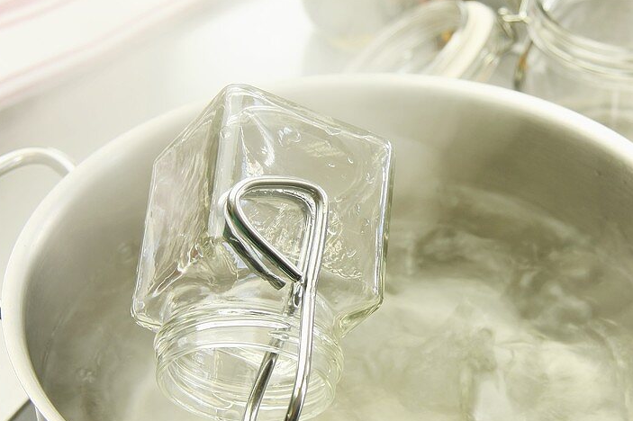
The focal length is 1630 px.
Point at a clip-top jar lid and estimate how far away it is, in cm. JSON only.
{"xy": [438, 42], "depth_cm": 77.1}
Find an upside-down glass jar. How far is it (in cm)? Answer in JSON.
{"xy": [224, 284], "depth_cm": 54.5}
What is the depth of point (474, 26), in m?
0.723
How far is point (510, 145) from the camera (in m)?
0.633
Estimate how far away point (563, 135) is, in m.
0.614
